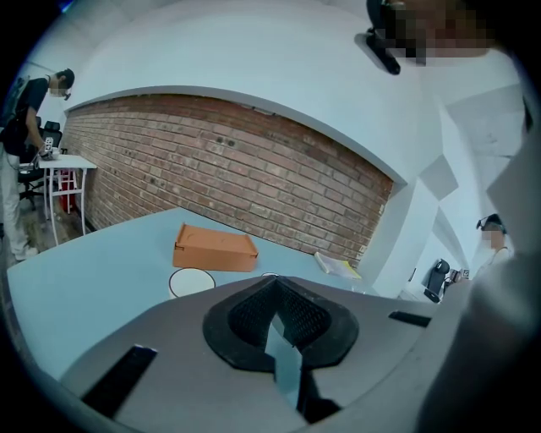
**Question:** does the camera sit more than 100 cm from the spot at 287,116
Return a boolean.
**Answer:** false

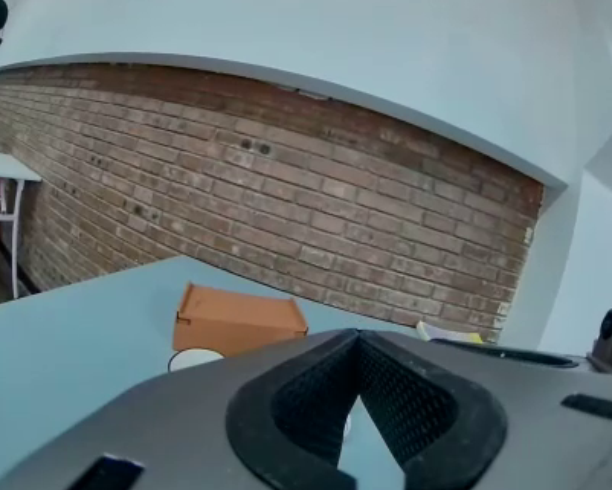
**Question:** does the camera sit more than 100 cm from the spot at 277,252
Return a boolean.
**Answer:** false

